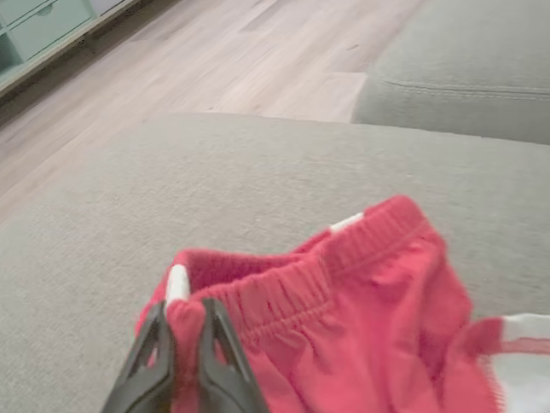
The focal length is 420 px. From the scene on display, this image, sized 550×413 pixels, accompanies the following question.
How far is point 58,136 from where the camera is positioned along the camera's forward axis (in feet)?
5.090

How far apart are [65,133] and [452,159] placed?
1.566 metres

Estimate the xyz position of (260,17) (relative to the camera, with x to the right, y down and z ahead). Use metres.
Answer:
(-0.072, -0.763, 1.886)

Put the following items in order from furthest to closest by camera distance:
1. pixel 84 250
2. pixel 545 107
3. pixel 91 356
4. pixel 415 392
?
pixel 545 107, pixel 84 250, pixel 91 356, pixel 415 392

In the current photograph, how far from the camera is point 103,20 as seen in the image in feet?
6.981

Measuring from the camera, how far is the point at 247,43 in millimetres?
1688

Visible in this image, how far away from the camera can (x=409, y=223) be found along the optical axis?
0.598ft

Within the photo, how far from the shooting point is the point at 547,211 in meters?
0.260

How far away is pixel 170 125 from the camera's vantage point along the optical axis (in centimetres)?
49.9

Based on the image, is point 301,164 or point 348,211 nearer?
point 348,211

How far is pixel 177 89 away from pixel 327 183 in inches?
53.20

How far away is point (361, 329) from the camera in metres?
0.153

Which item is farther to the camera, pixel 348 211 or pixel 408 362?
pixel 348 211

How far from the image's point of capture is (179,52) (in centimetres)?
184.5

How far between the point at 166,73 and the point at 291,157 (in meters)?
1.493

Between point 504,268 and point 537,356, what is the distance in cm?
6.1

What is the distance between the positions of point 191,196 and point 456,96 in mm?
278

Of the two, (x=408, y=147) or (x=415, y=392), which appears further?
(x=408, y=147)

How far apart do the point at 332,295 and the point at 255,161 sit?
23.6cm

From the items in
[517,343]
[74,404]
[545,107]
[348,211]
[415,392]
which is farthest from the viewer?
[545,107]

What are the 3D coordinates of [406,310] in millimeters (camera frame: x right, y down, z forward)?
(46, 37, 157)

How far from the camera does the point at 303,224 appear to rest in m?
0.286

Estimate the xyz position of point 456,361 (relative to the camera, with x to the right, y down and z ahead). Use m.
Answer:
(0.068, 0.059, 0.168)
